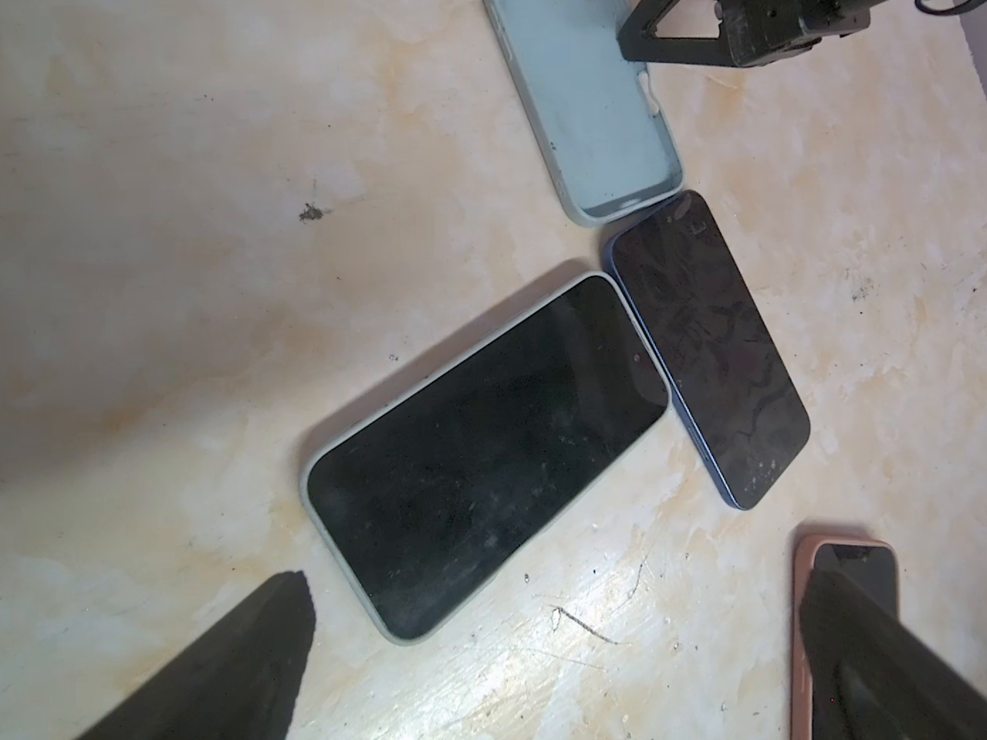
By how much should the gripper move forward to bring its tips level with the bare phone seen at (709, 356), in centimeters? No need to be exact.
16cm in the pointing direction.
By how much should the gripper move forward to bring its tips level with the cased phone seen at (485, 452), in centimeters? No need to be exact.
10cm in the pointing direction.
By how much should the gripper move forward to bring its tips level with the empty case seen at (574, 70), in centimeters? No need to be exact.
22cm in the pointing direction.
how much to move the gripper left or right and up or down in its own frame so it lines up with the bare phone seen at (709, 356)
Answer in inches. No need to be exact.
Go 3in to the right and 2in down.
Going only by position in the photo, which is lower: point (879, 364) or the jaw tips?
The jaw tips are lower in the photo.
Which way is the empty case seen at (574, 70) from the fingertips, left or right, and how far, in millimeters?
It's 12mm to the right.
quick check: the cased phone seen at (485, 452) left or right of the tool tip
Left for the cased phone seen at (485, 452).
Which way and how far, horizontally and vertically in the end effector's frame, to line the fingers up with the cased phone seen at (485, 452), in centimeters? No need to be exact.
Go 3cm to the left and 5cm down.
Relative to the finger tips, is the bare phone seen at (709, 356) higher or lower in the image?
In the image, the bare phone seen at (709, 356) appears higher than the finger tips.
